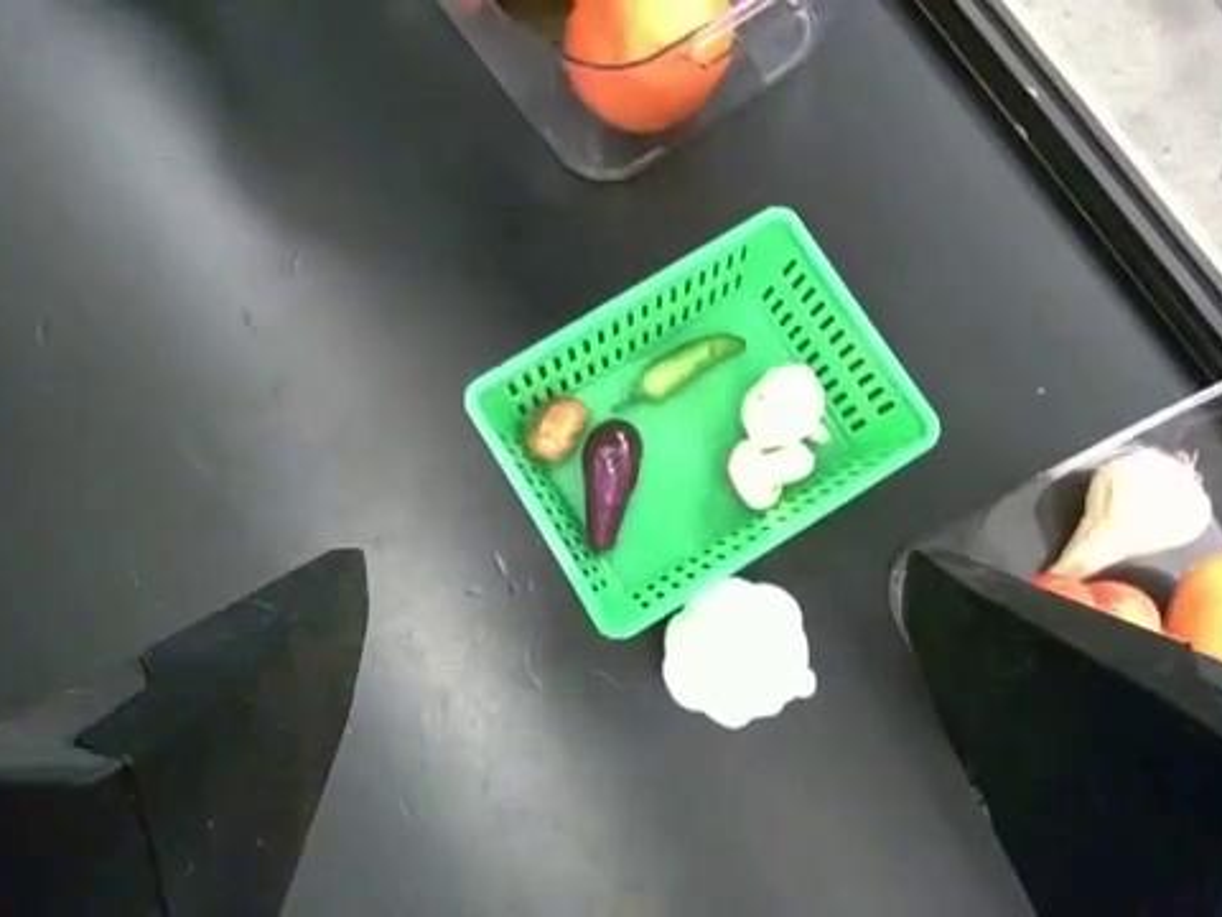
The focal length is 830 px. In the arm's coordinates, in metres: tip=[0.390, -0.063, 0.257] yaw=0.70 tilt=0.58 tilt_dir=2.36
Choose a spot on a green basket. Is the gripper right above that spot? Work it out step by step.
Green basket: pixel (754, 289)
Where the gripper would land: (639, 621)
Offset right in the image ≈ 0.055 m
Offset up in the image ≈ 0.147 m
Image right, in the arm's axes = (cos(yaw), sin(yaw)) = (cos(0.70), sin(0.70)) = (0.765, 0.644)
Image up, in the arm's axes = (-sin(yaw), cos(yaw)) = (-0.644, 0.765)
Move = offset right × image right + offset up × image up = 0.055 × (0.765, 0.644) + 0.147 × (-0.644, 0.765) = (-0.053, 0.148) m
Goal = tip + move = (0.390, -0.063) + (-0.053, 0.148) = (0.337, 0.085) m
Length of the move = √((-0.053)² + 0.148²) = 0.157 m
Lined up (within 0.02 m)? 0.157 ≥ 0.02, so no
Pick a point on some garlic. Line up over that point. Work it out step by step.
Garlic: pixel (1146, 518)
Where the gripper would land: (639, 621)
Offset right in the image ≈ 0.205 m
Offset up in the image ≈ 0.040 m
Image right, in the arm's axes = (cos(yaw), sin(yaw)) = (cos(0.70), sin(0.70)) = (0.765, 0.644)
Image up, in the arm's axes = (-sin(yaw), cos(yaw)) = (-0.644, 0.765)
Move = offset right × image right + offset up × image up = 0.205 × (0.765, 0.644) + 0.040 × (-0.644, 0.765) = (0.131, 0.163) m
Goal = tip + move = (0.390, -0.063) + (0.131, 0.163) = (0.521, 0.100) m
Length of the move = √(0.131² + 0.163²) = 0.209 m
Lined up before moving (within 0.02 m)? 0.209 ≥ 0.02, so no
